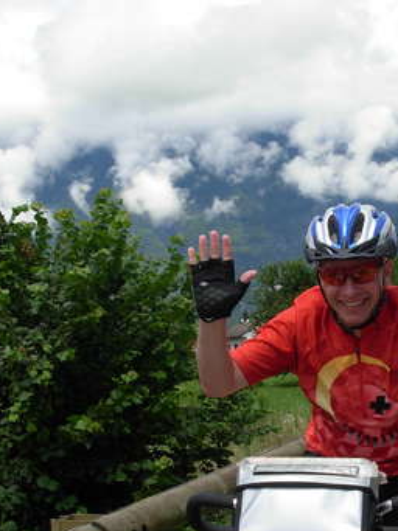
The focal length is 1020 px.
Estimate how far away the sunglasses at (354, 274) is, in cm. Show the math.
Edges: (317, 273), (384, 267)
Physical span ≈ 15.4 cm
Span in pixels = sqrt((384 - 317)^2 + (273 - 267)^2) = 67 px
Distance from the camera = focal length * physical span / span in pixels = 1020 * 15.4 / 67 = 234.4 cm
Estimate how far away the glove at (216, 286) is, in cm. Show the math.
Edges: (214, 258), (214, 321)
Physical span ≈ 13.7 cm
Span in pixels = 321 - 258 = 63 px
Distance from the camera = focal length * physical span / span in pixels = 1020 * 13.7 / 63 = 221.8 cm
